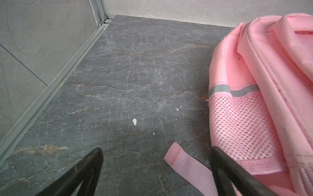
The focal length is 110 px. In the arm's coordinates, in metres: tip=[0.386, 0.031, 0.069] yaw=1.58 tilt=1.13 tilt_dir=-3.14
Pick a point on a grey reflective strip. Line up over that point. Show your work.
Grey reflective strip: pixel (237, 93)
Spot straight below the gripper: (154, 165)
Error right in the picture ≈ 0.101 m
Error up in the picture ≈ 0.063 m
Picture right, in the arm's axes = (cos(yaw), sin(yaw)) = (cos(1.58), sin(1.58)) = (-0.009, 1.000)
Picture up, in the arm's axes = (-sin(yaw), cos(yaw)) = (-1.000, -0.009)
Move = error right × picture right + error up × picture up = 0.101 × (-0.009, 1.000) + 0.063 × (-1.000, -0.009) = (-0.064, 0.100) m
Target = tip + move = (0.386, 0.031) + (-0.064, 0.100) = (0.322, 0.131) m
Distance to move = √((-0.064)² + 0.100²) = 0.119 m
Already lined up (within 0.02 m)? 0.119 ≥ 0.02, so no
